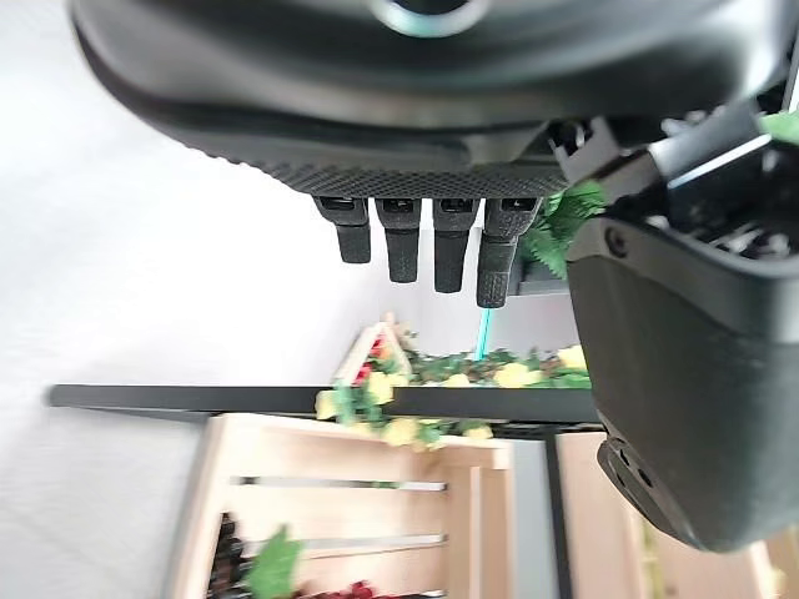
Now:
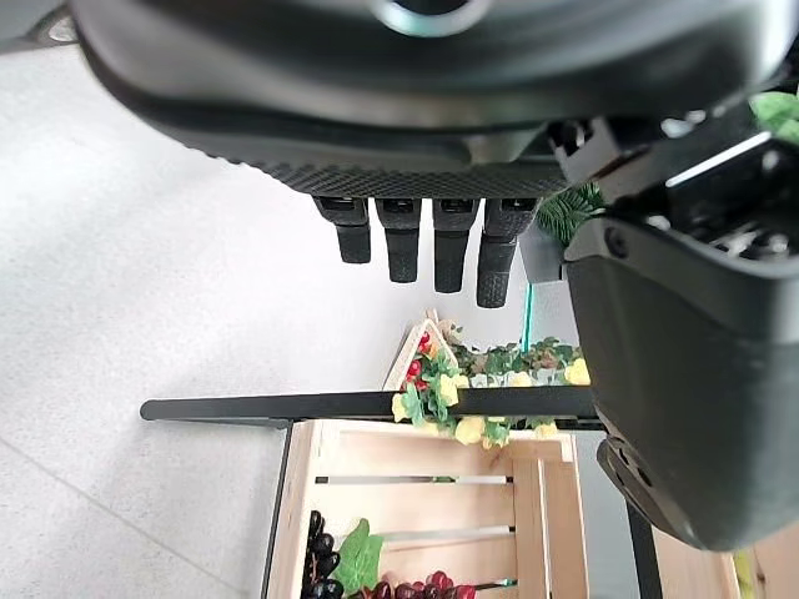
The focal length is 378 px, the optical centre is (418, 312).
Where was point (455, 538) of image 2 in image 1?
[382, 546]
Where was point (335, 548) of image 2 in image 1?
[245, 554]
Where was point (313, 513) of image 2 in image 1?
[224, 515]
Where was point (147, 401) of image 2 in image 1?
[53, 385]
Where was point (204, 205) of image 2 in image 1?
[143, 179]
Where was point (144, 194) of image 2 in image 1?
[73, 159]
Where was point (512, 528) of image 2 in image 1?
[445, 537]
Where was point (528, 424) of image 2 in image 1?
[459, 429]
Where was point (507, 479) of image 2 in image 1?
[443, 486]
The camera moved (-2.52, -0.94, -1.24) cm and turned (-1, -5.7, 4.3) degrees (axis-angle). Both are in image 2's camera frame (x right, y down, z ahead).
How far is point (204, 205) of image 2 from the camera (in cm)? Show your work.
Match in image 1: (143, 179)
Lens distortion: small
Without the rotation = (143, 179) rotated by (1, 5.7, -4.3) degrees = (187, 199)
Parallax in x = 187 - 204 = -17 px
Pixels from centre = 187 - 418 = -231 px
Depth = (focal length · move right - pixels from centre · move ahead) / parallax = (378 · (-2.52) - (-231) · (-1.24)) / (-17) = (-952.56 - 286.44) / (-17) = -1239 / (-17) = 72.9 cm
